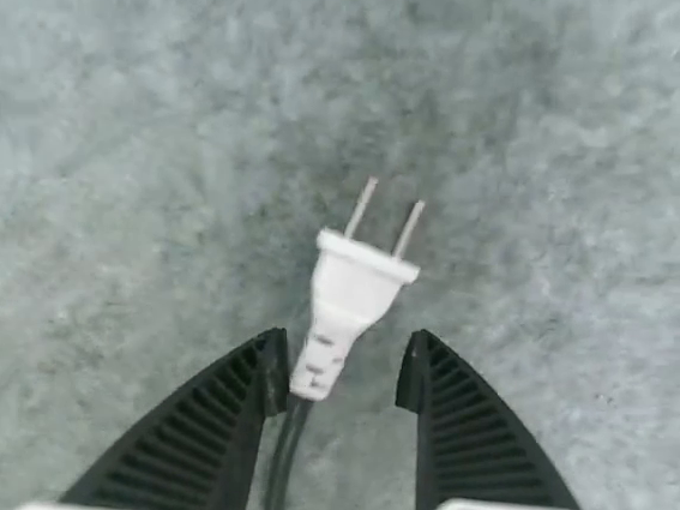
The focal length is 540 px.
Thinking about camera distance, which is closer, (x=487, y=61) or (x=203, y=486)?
(x=203, y=486)

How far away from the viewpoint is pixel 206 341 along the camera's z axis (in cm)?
14.1

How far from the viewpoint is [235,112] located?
13.3 centimetres

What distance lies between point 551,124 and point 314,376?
0.288ft

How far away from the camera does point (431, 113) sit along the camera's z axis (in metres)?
0.137

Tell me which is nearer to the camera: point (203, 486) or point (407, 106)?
point (203, 486)

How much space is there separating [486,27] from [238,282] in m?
0.089

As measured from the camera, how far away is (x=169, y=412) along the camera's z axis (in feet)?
0.316

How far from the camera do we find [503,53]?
0.445 feet

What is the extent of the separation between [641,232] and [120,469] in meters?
0.136

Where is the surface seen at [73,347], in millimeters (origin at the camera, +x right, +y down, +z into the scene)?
(-68, 24, 138)

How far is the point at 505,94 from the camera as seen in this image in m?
0.137

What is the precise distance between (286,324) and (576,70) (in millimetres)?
98

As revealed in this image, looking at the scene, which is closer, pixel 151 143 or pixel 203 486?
pixel 203 486

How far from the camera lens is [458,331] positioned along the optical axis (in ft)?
0.478

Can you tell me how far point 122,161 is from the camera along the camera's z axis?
13.3 cm

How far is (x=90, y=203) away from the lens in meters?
0.134

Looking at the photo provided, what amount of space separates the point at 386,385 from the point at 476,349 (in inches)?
1.04

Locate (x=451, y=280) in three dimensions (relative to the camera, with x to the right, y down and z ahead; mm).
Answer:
(30, 7, 143)

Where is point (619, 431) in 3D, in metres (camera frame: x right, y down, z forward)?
(0.079, 0.050, 0.154)

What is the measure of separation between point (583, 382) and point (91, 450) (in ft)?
0.441
